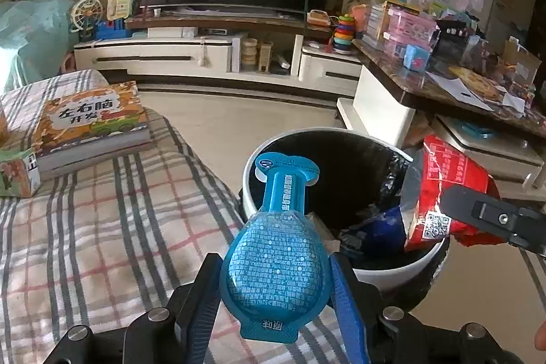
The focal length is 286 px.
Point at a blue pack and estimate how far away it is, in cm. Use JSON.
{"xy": [275, 264], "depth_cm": 10.7}
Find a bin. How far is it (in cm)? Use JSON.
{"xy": [402, 273], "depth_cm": 19.1}
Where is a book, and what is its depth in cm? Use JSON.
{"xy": [92, 123], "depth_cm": 29.8}
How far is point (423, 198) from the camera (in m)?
0.149
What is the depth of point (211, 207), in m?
0.235
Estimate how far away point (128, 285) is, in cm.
18.2
